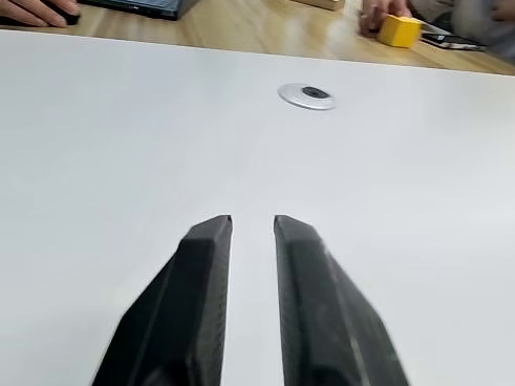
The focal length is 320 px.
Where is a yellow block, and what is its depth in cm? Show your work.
Position in the image: (401, 30)
Edge pixels: (382, 28), (419, 35)
Size in pixels = √((419 − 382)² + (35 − 28)²) = 38 px
Actual size ≈ 6.5 cm
Distance = focal length × actual size ÷ size in pixels = 320 × 6.5 ÷ 38 = 54.7 cm
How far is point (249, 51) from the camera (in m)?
0.403
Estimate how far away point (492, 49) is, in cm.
67.1
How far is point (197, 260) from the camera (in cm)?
7.0
